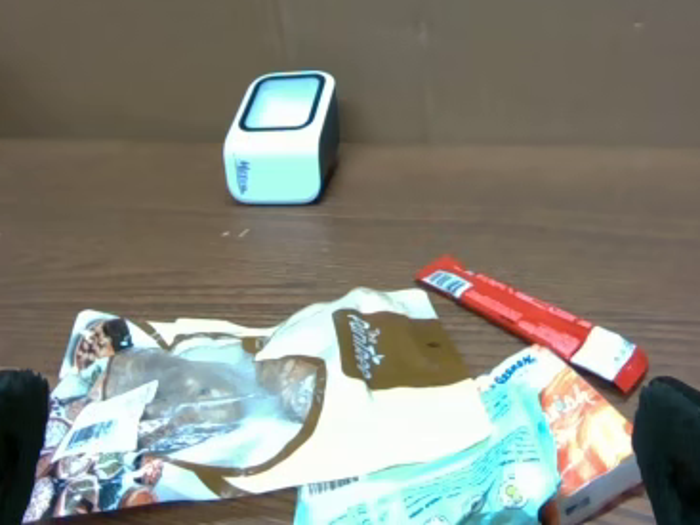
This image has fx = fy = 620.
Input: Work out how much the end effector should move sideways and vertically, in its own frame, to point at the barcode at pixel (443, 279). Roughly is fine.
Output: 3 inches to the right / 7 inches down
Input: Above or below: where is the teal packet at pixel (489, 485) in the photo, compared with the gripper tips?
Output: below
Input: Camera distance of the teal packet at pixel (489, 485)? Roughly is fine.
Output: 9 inches
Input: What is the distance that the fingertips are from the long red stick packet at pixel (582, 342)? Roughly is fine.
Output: 11 inches
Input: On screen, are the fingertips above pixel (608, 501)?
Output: yes
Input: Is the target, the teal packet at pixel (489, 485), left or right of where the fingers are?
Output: right
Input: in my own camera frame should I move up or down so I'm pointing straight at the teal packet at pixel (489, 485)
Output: down
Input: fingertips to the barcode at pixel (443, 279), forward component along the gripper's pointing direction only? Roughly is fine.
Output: 11 inches
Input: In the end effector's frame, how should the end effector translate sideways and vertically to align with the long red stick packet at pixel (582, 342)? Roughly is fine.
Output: 5 inches to the right / 6 inches down
